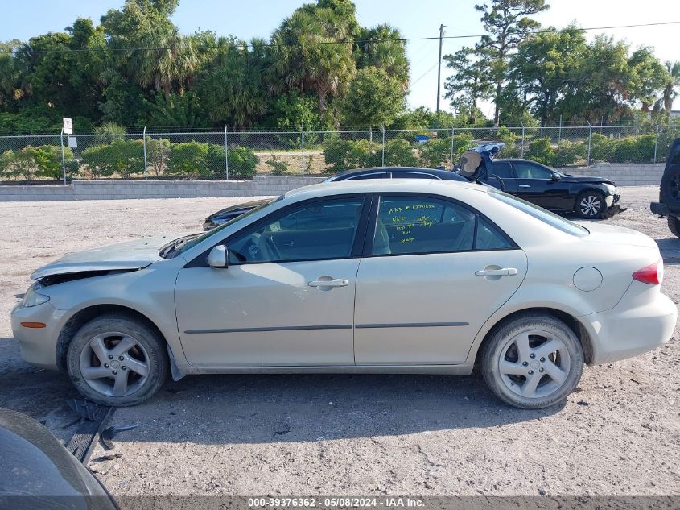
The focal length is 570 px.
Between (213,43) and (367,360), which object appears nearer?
(367,360)

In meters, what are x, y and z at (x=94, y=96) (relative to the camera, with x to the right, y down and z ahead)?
(-17.16, -11.09, 40.00)

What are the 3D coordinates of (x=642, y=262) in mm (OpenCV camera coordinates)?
(2115, 51, 3998)

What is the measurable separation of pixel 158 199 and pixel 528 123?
23.3 metres

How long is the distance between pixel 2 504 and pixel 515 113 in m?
40.8

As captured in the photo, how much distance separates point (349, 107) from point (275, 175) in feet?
32.7

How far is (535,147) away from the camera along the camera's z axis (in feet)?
74.4

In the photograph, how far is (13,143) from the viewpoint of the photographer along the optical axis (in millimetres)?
22422

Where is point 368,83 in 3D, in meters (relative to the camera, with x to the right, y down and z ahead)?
(1.51, -8.95, 29.88)

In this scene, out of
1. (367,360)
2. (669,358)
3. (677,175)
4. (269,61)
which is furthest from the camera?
(269,61)

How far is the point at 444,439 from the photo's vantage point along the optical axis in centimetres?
368

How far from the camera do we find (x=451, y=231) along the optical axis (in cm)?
409

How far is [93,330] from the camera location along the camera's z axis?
4.07 m

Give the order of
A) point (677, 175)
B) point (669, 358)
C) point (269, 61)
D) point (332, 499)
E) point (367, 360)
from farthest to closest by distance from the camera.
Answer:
point (269, 61), point (677, 175), point (669, 358), point (367, 360), point (332, 499)

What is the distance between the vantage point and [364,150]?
858 inches

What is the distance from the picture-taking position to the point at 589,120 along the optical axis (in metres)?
35.8

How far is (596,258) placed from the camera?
3949 mm

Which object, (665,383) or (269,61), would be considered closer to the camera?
(665,383)

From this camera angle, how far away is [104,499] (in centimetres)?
219

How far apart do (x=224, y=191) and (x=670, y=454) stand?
1957 cm

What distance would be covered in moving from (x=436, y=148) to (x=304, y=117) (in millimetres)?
13098

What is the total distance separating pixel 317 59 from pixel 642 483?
32.0 metres

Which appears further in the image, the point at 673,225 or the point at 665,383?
the point at 673,225
